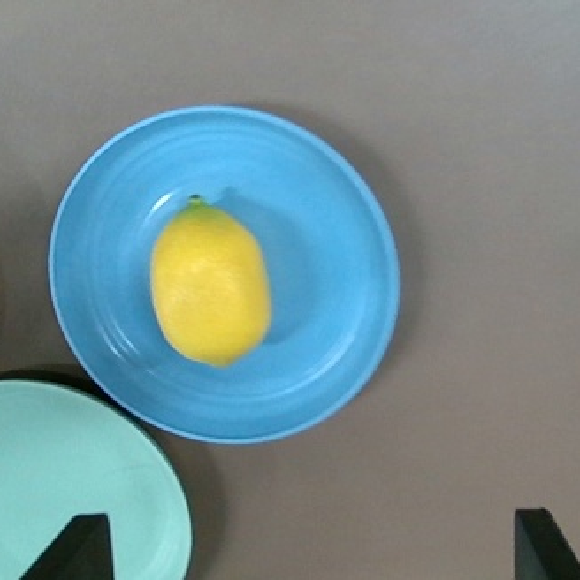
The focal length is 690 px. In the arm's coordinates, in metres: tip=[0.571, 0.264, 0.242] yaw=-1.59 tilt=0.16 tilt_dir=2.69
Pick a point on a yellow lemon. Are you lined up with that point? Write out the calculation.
Yellow lemon: at (213, 283)
Going straight down, the gripper lands at: (363, 273)
Gap right in the image ≈ -0.072 m
Gap up in the image ≈ 0.008 m
Image right, in the arm's axes = (cos(yaw), sin(yaw)) = (cos(-1.59), sin(-1.59)) = (-0.019, -1.000)
Image up, in the arm's axes = (-sin(yaw), cos(yaw)) = (1.000, -0.019)
Move = gap right · image right + gap up · image up = -0.072 · (-0.019, -1.000) + 0.008 · (1.000, -0.019) = (0.009, 0.072) m
Target = tip + move = (0.571, 0.264) + (0.009, 0.072) = (0.580, 0.336) m
Distance to move = √(0.009² + 0.072²) = 0.073 m
Lined up (within 0.02 m)? 0.073 ≥ 0.02, so no
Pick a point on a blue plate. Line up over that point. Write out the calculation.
Blue plate: at (340, 198)
Going straight down, the gripper lands at: (363, 273)
Gap right in the image ≈ -0.013 m
Gap up in the image ≈ 0.043 m
Image right, in the arm's axes = (cos(yaw), sin(yaw)) = (cos(-1.59), sin(-1.59)) = (-0.019, -1.000)
Image up, in the arm's axes = (-sin(yaw), cos(yaw)) = (1.000, -0.019)
Move = gap right · image right + gap up · image up = -0.013 · (-0.019, -1.000) + 0.043 · (1.000, -0.019) = (0.043, 0.012) m
Target = tip + move = (0.571, 0.264) + (0.043, 0.012) = (0.614, 0.276) m
Distance to move = √(0.043² + 0.012²) = 0.045 m
Already lined up (within 0.02 m)? 0.045 ≥ 0.02, so no
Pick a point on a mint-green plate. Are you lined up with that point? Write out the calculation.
Mint-green plate: at (2, 501)
Going straight down, the gripper lands at: (363, 273)
Gap right in the image ≈ -0.235 m
Gap up in the image ≈ -0.155 m
Image right, in the arm's axes = (cos(yaw), sin(yaw)) = (cos(-1.59), sin(-1.59)) = (-0.019, -1.000)
Image up, in the arm's axes = (-sin(yaw), cos(yaw)) = (1.000, -0.019)
Move = gap right · image right + gap up · image up = -0.235 · (-0.019, -1.000) + (-0.155) · (1.000, -0.019) = (-0.151, 0.238) m
Target = tip + move = (0.571, 0.264) + (-0.151, 0.238) = (0.420, 0.502) m
Distance to move = √((-0.151)² + 0.238²) = 0.282 m
Lined up (within 0.02 m)? 0.282 ≥ 0.02, so no
